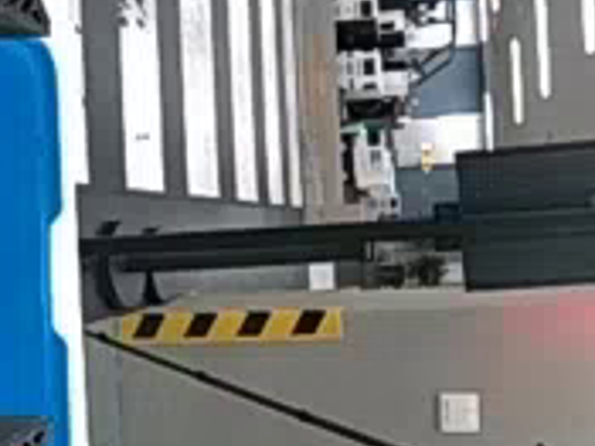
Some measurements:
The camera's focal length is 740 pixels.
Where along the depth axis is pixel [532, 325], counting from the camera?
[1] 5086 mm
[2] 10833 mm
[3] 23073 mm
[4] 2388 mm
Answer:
4
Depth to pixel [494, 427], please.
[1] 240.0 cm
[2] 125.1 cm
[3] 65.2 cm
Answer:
1
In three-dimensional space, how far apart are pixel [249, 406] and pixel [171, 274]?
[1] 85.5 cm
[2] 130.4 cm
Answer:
1
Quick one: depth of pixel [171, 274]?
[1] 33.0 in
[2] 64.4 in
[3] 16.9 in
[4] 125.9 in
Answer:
4
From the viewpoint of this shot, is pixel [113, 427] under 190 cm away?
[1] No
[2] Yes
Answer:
1
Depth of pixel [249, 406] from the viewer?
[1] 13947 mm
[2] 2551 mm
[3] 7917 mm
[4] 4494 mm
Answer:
2
